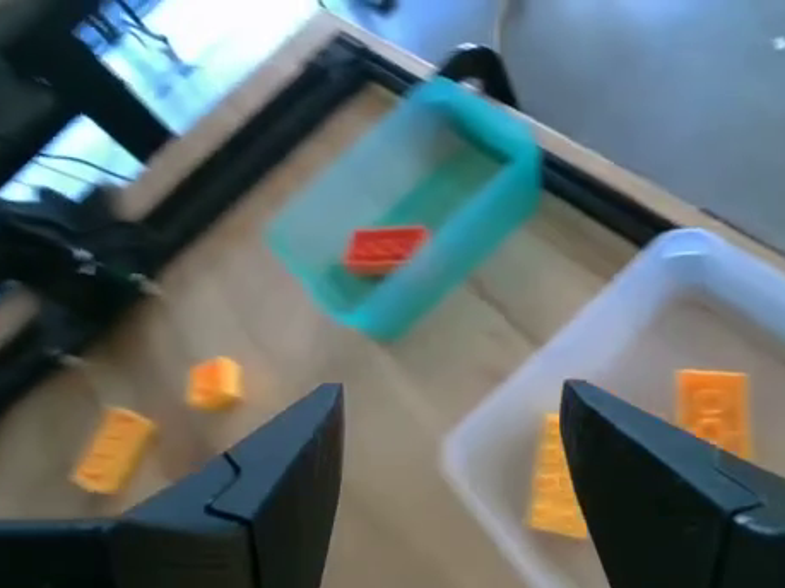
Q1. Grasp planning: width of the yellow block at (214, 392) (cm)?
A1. The yellow block at (214, 392): about 4.3 centimetres.

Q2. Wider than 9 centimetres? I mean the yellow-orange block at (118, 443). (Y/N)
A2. N

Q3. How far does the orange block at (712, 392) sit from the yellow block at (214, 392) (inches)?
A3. About 13.5 inches, straight-line.

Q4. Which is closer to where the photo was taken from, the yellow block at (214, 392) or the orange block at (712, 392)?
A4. the orange block

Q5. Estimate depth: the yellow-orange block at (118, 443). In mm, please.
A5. About 455 millimetres from the camera.

